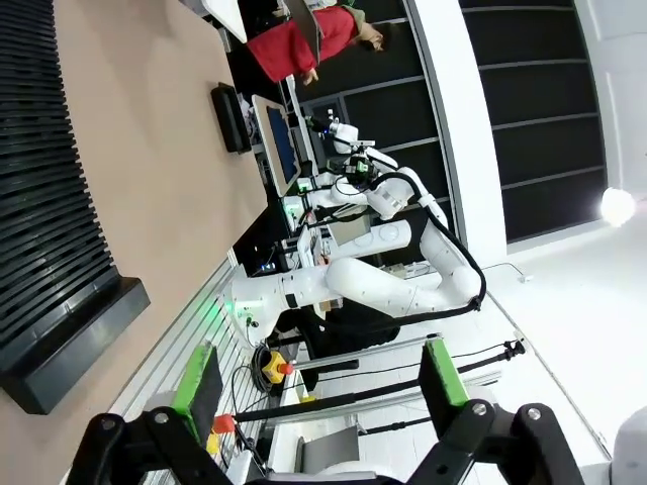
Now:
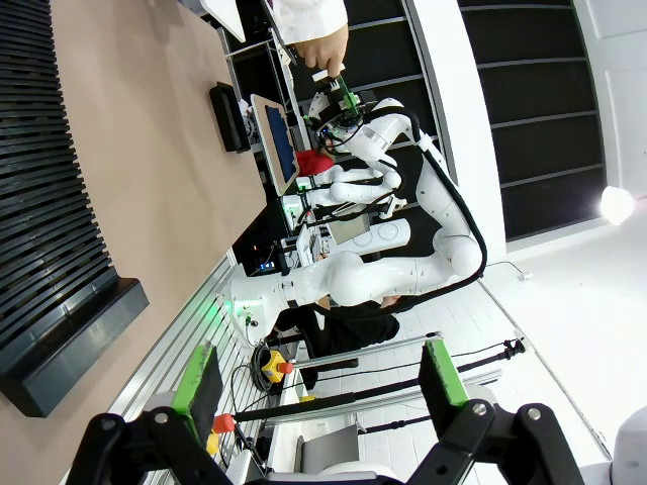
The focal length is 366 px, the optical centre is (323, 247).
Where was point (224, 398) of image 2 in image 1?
[225, 399]
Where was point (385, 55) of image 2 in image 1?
[387, 56]
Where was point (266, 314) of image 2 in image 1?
[267, 315]
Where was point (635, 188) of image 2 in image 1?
[636, 190]
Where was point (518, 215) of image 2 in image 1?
[519, 217]
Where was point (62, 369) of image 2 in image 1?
[63, 367]
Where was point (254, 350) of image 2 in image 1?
[254, 350]
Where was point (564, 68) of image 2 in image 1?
[565, 69]
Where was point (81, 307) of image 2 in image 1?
[82, 306]
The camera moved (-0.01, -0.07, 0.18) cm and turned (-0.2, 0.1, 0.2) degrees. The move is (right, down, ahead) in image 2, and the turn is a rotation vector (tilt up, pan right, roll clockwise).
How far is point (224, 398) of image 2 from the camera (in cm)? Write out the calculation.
In image 1: (225, 399)
Lens distortion: too large to triangulate
Depth by eye: about 83.4 cm
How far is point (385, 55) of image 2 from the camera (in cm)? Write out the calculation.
In image 1: (387, 56)
Lens distortion: too large to triangulate
Depth by eye: about 435.9 cm
